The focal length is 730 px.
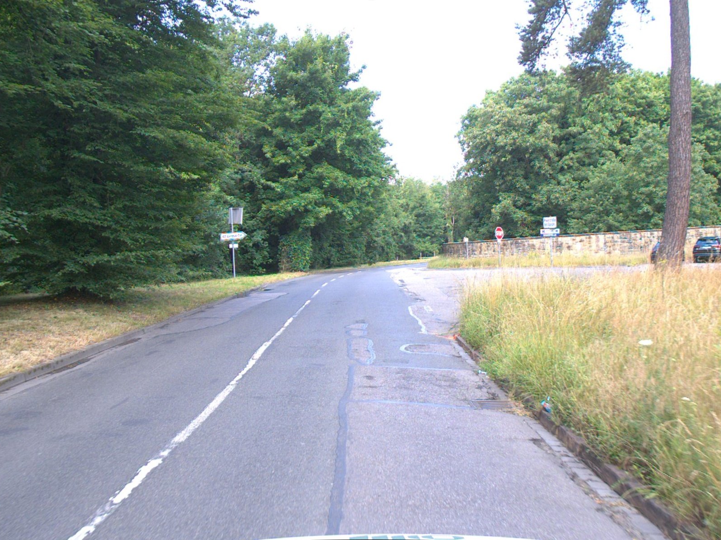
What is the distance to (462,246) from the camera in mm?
67546

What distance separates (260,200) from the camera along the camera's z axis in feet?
185

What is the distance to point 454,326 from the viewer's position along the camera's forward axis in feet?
46.7

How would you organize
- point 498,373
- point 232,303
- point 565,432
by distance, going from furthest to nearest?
point 232,303, point 498,373, point 565,432

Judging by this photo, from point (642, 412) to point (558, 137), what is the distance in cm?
7771

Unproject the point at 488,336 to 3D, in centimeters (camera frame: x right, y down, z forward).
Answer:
(188, 94, 1067)

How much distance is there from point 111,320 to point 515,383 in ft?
37.6

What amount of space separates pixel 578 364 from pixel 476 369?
351cm

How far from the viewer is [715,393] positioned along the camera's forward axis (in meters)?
4.74

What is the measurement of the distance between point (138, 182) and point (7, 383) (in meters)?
13.6

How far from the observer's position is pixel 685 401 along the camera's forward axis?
4893 mm

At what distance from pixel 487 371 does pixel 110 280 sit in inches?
489

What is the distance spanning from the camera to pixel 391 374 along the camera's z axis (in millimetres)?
9307

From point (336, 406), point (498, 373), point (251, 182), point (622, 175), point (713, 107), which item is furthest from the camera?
point (713, 107)

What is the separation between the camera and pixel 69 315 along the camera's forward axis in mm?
16525

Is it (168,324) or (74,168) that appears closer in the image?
(168,324)

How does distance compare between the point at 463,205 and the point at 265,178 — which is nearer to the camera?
the point at 265,178

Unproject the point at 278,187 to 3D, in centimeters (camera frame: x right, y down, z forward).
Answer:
(-590, -569, 5248)

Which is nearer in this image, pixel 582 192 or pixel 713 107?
pixel 582 192

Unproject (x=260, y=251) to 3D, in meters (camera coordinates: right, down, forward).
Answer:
(-7.62, -1.31, 55.32)

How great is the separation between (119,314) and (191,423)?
11.8 m

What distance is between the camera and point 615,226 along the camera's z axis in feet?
218

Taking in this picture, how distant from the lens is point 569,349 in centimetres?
705
